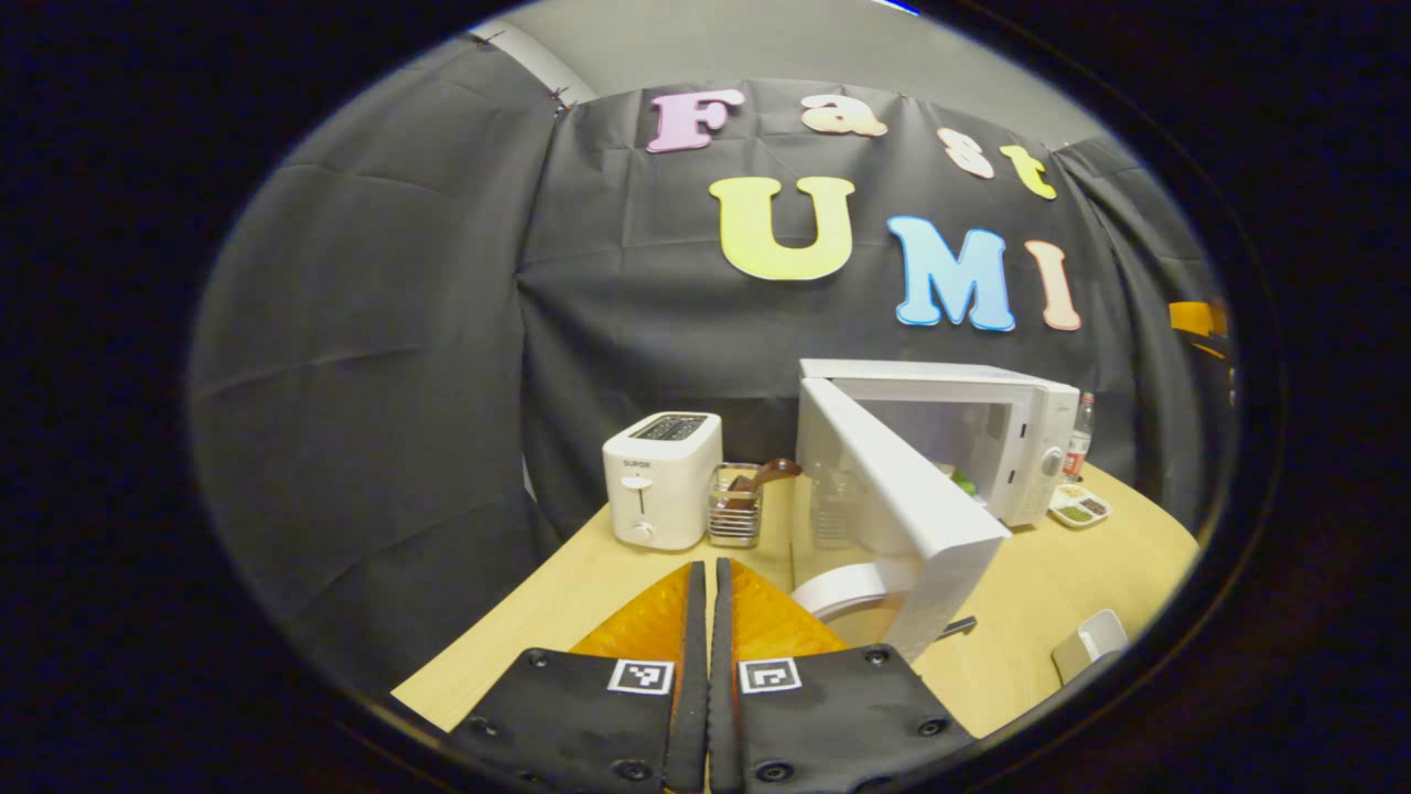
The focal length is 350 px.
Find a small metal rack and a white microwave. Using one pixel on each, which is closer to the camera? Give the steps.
Small metal rack: at (732, 505), depth ~ 47.2 cm
White microwave: at (904, 555), depth ~ 10.6 cm
Comparison: 10.6 < 47.2
Closer to the camera: white microwave
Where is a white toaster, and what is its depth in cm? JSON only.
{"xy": [664, 453], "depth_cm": 42.8}
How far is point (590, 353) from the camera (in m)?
0.794
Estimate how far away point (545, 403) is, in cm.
82.8
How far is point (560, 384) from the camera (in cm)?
81.7
